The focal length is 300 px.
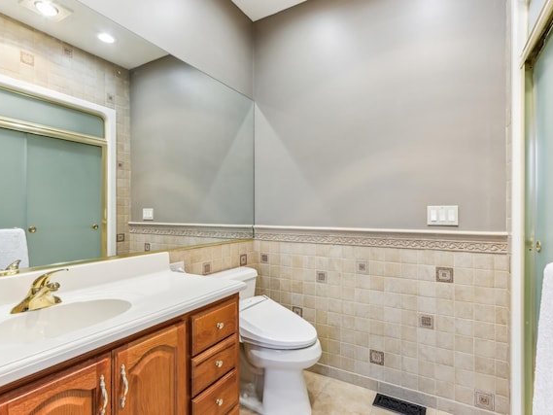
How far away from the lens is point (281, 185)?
218cm

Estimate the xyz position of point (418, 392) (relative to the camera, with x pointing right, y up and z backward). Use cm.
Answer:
(82, -107, -170)

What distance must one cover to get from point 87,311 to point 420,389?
5.80 ft

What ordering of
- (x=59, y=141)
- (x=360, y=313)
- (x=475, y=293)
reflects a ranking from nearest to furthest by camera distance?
(x=59, y=141) < (x=475, y=293) < (x=360, y=313)

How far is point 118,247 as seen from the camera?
1453mm

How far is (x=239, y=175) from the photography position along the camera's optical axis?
223 cm

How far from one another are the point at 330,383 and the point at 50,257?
5.64ft

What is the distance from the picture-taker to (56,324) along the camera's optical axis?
1.04m

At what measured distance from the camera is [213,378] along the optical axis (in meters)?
1.18

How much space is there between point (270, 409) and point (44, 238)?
4.47 ft

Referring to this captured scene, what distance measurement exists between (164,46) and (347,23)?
115cm

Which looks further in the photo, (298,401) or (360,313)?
(360,313)

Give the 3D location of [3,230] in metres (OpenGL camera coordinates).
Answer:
(-0.99, -0.08, -1.11)

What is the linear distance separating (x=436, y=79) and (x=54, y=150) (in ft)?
6.31

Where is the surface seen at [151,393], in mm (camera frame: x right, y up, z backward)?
(-393, -584, -946)

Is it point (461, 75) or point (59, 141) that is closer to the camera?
point (59, 141)

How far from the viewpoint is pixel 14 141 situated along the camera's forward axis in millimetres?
1136

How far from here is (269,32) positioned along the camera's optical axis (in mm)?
2248

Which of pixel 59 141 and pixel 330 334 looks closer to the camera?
pixel 59 141

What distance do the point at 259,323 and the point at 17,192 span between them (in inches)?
47.7

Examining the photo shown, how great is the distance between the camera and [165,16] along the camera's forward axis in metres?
1.69

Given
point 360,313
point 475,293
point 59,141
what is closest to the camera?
point 59,141

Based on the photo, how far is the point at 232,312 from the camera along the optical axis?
4.21 feet
